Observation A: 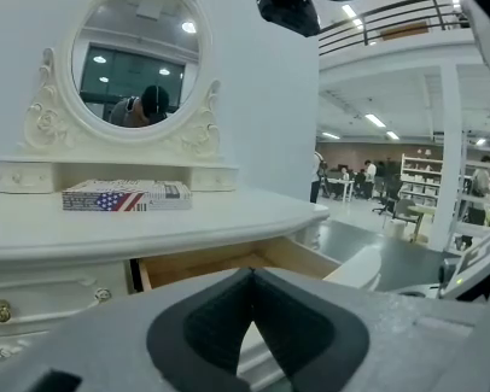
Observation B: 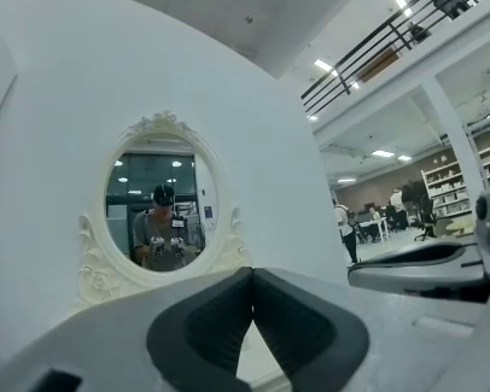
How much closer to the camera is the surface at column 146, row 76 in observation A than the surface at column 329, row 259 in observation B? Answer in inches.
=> 19.8
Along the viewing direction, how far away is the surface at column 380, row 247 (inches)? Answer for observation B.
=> 160.8
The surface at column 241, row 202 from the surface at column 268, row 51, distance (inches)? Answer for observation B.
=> 210.6
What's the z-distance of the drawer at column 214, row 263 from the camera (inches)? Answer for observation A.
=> 16.3
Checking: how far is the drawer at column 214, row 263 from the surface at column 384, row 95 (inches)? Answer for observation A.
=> 176.1
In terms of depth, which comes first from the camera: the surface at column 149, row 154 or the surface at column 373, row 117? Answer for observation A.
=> surface at column 149, row 154
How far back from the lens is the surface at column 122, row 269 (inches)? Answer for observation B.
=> 21.4
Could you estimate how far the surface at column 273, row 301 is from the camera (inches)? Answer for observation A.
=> 3.1
